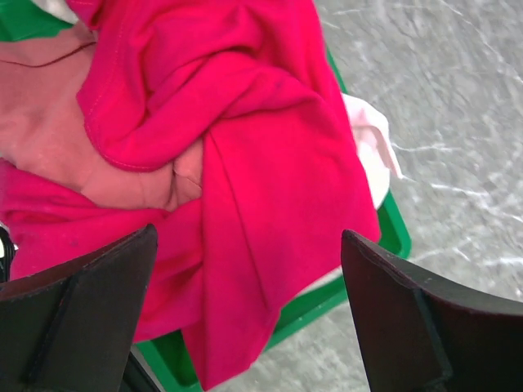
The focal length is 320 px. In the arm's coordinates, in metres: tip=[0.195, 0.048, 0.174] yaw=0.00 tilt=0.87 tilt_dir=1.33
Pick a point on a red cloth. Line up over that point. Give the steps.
Red cloth: at (233, 73)
Going straight down, the gripper lands at: (226, 221)
Error right in the image ≈ -0.001 m
Error up in the image ≈ 0.085 m
Image right, in the arm's axes = (cos(yaw), sin(yaw)) = (cos(0.00), sin(0.00)) = (1.000, 0.000)
Image up, in the arm's axes = (-sin(yaw), cos(yaw)) = (0.000, 1.000)
Move = error right · image right + error up · image up = -0.001 · (1.000, 0.000) + 0.085 · (0.000, 1.000) = (-0.001, 0.085) m
Goal = tip + move = (0.195, 0.048) + (-0.001, 0.085) = (0.194, 0.133) m
Length of the move = √((-0.001)² + 0.085²) = 0.085 m
Lined up before the move (within 0.02 m)? 0.085 ≥ 0.02, so no
